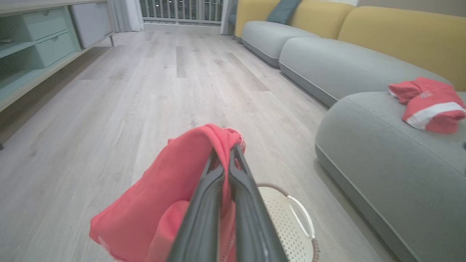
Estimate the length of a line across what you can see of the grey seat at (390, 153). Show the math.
True span ~ 46.8 cm
Opposite edges: (390, 96), (390, 247)
Apparent span = 247 - 96 = 151 px
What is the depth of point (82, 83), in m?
1.350
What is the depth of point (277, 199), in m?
0.527
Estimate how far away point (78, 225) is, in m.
0.535
